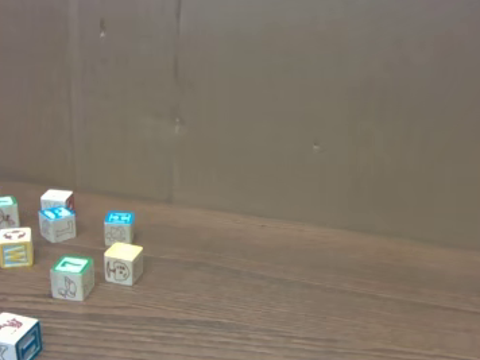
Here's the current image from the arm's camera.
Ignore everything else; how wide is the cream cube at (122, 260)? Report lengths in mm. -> 37
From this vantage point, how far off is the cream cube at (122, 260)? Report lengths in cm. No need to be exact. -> 43
